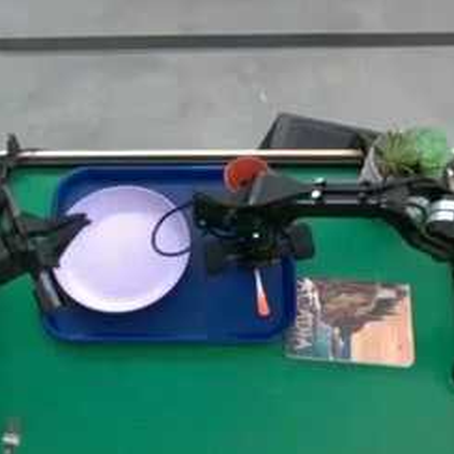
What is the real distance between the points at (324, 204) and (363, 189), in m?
0.05
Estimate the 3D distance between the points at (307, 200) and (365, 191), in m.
0.07
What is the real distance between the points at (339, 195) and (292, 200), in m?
0.06
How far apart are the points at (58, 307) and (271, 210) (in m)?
0.31
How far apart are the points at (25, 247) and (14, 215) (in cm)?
4.4
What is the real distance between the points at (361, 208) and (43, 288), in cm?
40.8
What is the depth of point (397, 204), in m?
0.74
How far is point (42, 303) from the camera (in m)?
0.71
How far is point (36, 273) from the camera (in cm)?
74.3
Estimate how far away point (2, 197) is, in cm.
73.1
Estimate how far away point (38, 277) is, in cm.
74.2
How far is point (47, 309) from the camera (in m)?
0.71
